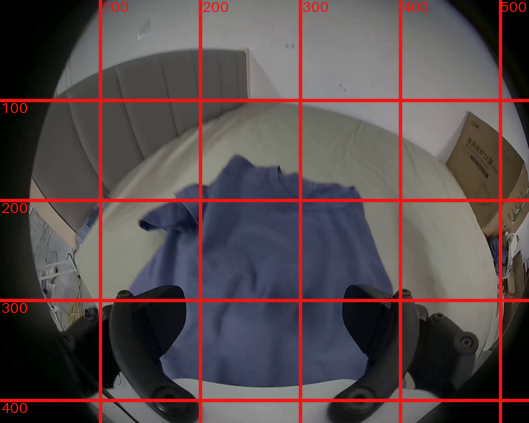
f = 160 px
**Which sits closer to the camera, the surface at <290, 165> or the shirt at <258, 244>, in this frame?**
shirt at <258, 244>

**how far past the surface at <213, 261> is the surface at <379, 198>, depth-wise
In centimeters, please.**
9.3

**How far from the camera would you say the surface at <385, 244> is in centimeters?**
21.4

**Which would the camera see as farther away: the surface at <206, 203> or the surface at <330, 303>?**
surface at <206, 203>

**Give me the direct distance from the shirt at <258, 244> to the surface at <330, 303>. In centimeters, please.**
12.8

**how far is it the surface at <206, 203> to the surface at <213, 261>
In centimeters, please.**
8.7

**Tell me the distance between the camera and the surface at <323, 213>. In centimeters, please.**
25.6

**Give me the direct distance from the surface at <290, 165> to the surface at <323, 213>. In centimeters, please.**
14.6

